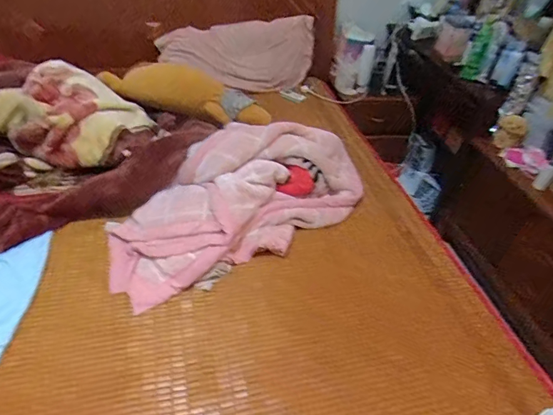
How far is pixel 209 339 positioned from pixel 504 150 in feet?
5.03

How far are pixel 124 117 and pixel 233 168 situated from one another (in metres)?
0.56

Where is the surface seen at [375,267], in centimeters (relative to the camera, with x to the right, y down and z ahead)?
(29.4, 17.7, 121.4)

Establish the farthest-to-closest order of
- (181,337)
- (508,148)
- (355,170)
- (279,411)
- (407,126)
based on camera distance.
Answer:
(407,126) > (508,148) > (355,170) > (181,337) > (279,411)

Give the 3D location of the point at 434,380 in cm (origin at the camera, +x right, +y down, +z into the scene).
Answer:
(36.7, 40.3, 95.0)

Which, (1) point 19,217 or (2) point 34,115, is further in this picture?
(2) point 34,115

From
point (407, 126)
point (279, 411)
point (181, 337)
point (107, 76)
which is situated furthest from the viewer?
point (407, 126)

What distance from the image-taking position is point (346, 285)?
3.865 ft

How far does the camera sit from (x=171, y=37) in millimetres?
1962

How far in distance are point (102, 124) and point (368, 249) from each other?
0.92m

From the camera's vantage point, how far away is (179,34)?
1.93m

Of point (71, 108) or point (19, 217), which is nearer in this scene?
point (19, 217)

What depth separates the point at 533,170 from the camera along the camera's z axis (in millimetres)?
1836

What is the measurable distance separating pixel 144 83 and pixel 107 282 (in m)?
0.90

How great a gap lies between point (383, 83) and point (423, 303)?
4.445ft

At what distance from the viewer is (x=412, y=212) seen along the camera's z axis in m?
1.43

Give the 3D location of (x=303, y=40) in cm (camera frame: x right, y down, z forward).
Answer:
(12.5, -76.7, 187.4)

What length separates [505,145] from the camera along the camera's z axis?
1815 mm

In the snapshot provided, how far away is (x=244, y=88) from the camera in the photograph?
84.58 inches

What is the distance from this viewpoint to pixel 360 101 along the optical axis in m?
2.31

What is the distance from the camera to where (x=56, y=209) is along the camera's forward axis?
1.19 m

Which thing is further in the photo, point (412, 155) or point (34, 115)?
point (412, 155)

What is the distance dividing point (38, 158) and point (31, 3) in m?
0.91
